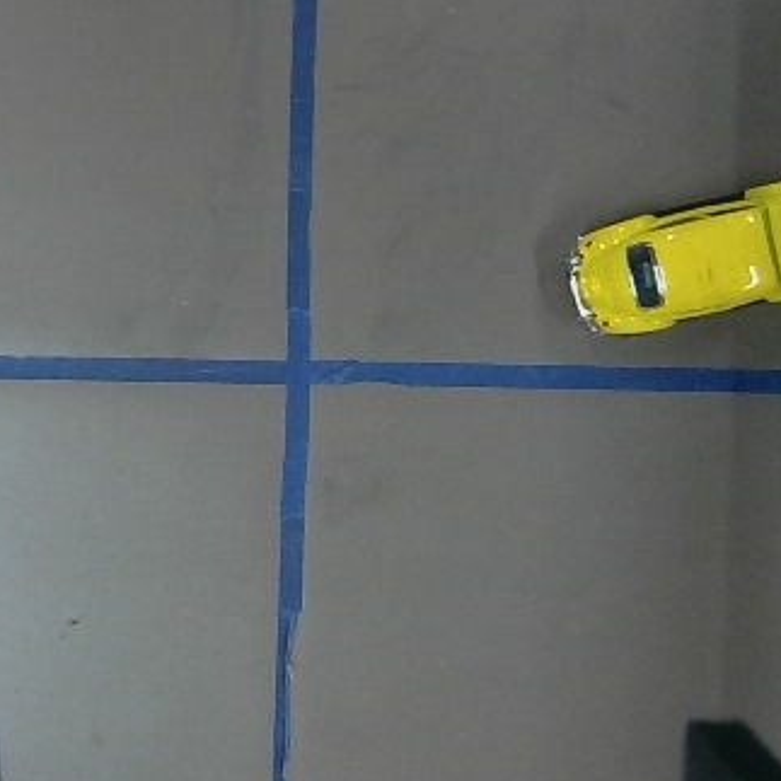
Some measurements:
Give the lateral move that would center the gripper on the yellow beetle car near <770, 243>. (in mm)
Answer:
right: 189 mm
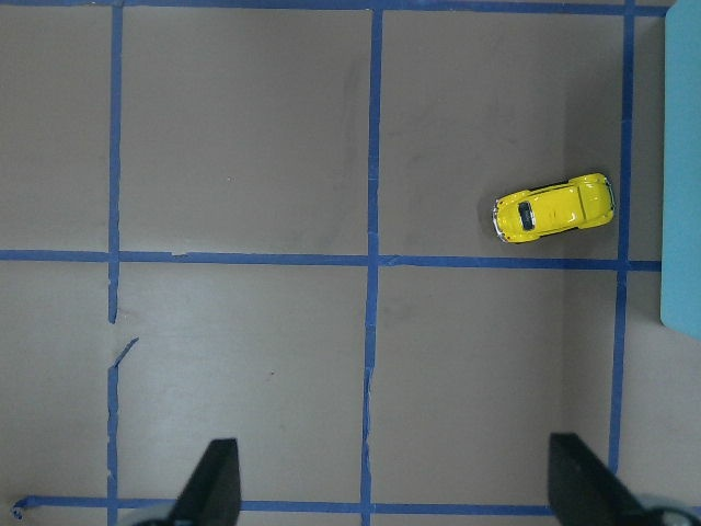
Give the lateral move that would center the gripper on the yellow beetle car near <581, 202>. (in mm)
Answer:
right: 189 mm
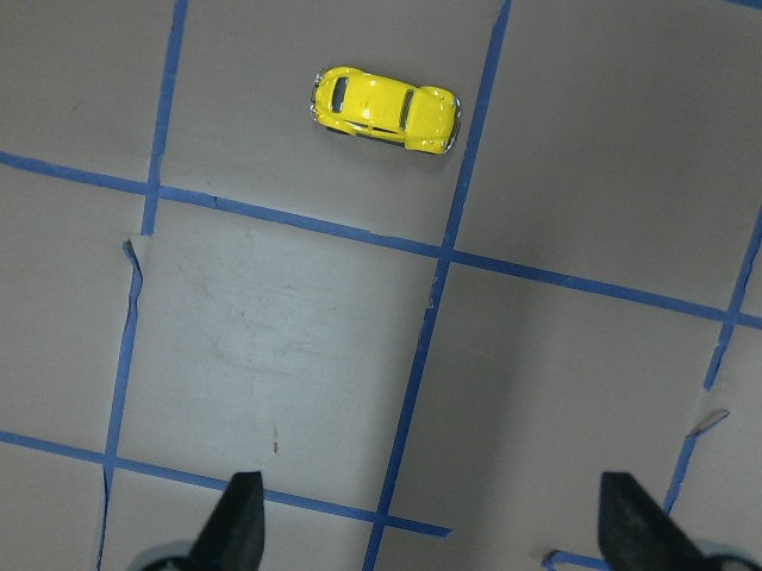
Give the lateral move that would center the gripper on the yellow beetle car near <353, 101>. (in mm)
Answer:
left: 35 mm
